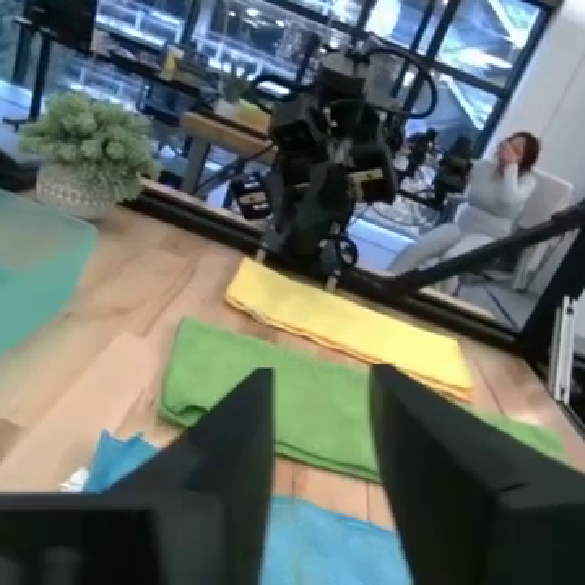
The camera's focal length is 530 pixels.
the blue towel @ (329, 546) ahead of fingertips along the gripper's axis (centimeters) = 12.5
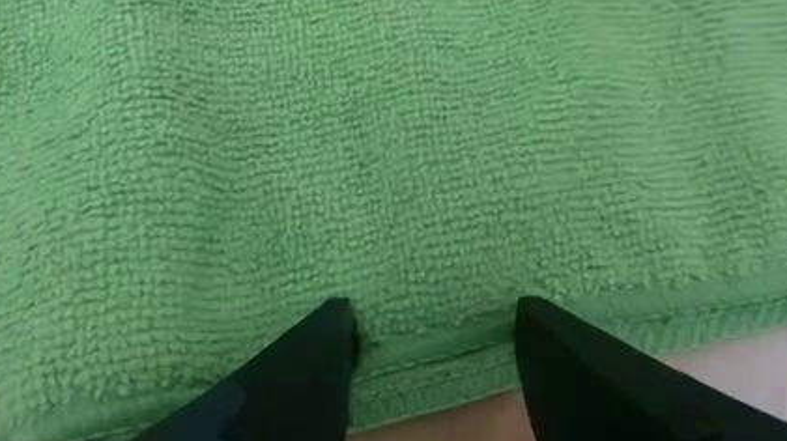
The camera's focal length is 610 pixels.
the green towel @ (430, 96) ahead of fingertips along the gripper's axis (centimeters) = 2.2
